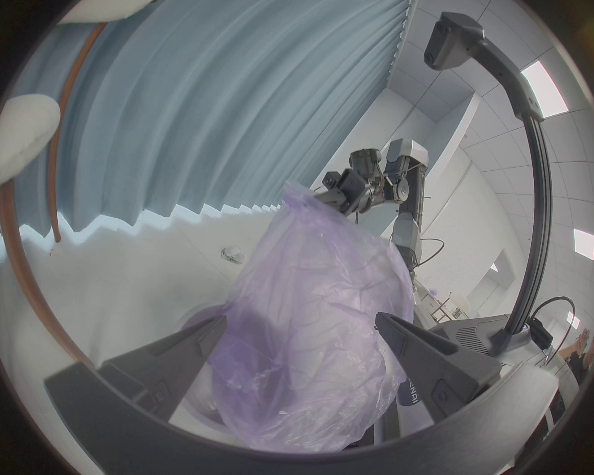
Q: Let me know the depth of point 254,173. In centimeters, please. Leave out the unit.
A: 107.3
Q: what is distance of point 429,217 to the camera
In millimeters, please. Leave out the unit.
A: 2090
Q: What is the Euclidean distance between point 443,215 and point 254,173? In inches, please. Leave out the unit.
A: 110.7
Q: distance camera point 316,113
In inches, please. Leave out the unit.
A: 42.0
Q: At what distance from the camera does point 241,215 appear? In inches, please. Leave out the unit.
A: 47.8
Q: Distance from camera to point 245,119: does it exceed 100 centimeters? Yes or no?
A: No.
